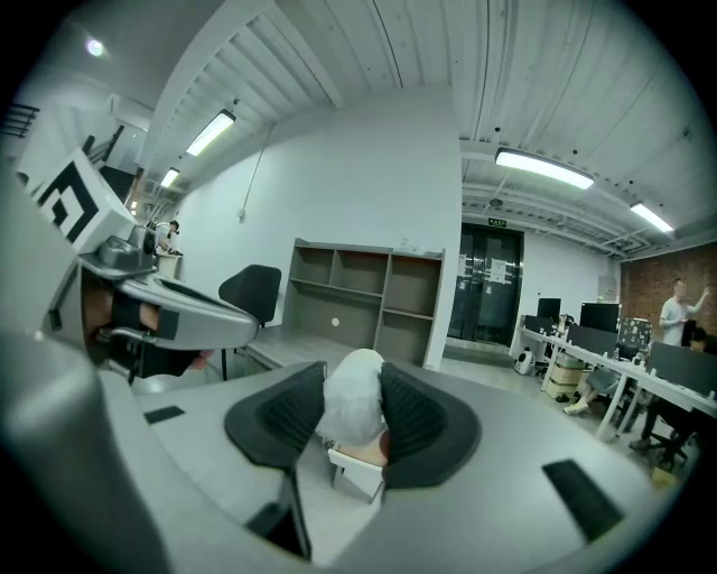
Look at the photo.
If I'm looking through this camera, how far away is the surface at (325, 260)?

I'd estimate 106.7 centimetres.

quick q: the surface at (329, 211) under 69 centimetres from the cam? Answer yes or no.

no

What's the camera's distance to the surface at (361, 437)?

About 7.7 centimetres.

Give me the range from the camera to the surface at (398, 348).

About 88.5 centimetres.

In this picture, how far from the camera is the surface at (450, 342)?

Estimated at 299.7 centimetres.

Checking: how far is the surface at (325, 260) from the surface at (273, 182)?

Roughly 102.3 centimetres.

